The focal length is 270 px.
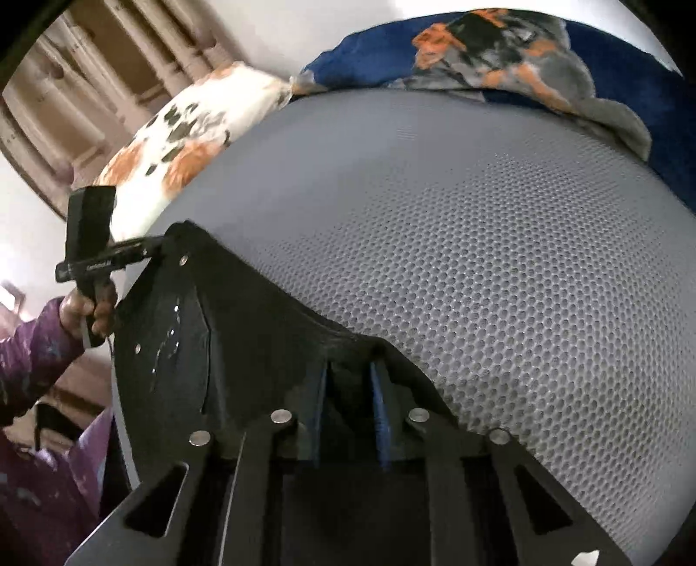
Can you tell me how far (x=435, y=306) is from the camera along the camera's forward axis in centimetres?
14.6

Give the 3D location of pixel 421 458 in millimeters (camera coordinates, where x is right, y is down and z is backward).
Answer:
(20, 47, -60)

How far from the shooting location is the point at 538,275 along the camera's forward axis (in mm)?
127

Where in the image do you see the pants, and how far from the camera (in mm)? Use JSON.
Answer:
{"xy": [244, 330], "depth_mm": 156}

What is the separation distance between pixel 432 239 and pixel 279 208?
16.3cm

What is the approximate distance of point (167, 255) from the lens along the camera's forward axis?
0.233 meters

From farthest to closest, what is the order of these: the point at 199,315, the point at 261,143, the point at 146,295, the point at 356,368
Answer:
the point at 261,143 → the point at 146,295 → the point at 199,315 → the point at 356,368

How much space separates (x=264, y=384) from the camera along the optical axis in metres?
0.133

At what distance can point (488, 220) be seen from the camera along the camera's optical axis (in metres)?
0.157

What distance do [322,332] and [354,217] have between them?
0.103 meters

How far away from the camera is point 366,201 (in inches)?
8.33

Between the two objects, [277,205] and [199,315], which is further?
[277,205]

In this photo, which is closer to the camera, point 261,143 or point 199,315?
point 199,315

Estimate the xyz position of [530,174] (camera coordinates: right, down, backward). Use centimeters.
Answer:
(14.1, -8.8, -15.8)

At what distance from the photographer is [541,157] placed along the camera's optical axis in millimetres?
160

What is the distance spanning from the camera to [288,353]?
142 mm

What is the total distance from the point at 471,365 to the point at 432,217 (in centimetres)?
10.5

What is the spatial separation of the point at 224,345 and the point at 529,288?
0.185 metres
